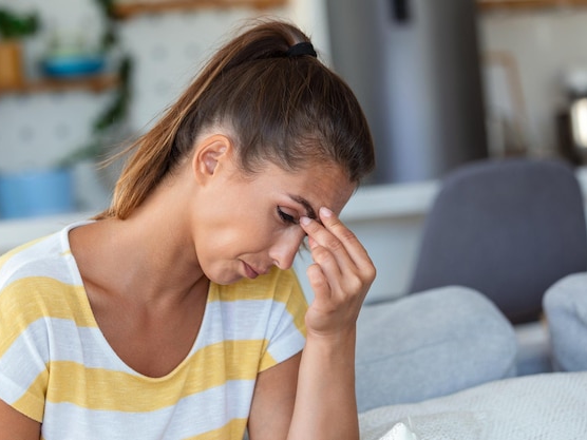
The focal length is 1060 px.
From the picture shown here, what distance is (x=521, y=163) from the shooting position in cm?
252

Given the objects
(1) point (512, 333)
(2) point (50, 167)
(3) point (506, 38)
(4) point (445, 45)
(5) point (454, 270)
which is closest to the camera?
(1) point (512, 333)

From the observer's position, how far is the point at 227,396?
4.26 feet

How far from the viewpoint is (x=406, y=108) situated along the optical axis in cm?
333

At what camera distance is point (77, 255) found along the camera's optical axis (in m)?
1.18

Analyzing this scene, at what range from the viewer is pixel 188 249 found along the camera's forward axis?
1.24 metres

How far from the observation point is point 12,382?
106 centimetres

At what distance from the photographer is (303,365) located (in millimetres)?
1258

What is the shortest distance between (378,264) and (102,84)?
213cm

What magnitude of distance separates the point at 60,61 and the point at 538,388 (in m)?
3.67

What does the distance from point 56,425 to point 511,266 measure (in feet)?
5.07

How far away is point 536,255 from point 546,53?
3.48 metres

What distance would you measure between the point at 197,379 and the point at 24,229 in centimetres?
148

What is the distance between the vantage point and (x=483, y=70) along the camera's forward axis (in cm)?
352

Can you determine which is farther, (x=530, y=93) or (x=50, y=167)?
(x=530, y=93)

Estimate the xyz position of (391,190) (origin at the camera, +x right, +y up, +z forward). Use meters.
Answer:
(0.27, 0.08, 2.91)

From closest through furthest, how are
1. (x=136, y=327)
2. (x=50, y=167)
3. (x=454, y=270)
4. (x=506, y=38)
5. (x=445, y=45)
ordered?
1. (x=136, y=327)
2. (x=454, y=270)
3. (x=445, y=45)
4. (x=50, y=167)
5. (x=506, y=38)

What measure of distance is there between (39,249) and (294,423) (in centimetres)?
36

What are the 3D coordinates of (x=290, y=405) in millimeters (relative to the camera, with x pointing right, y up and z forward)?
(-3, -231, 1317)

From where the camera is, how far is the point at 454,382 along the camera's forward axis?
1429 mm

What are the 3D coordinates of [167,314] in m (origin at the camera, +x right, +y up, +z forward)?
(-0.15, -0.11, 1.26)

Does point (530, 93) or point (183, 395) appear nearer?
point (183, 395)

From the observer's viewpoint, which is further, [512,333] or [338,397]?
[512,333]
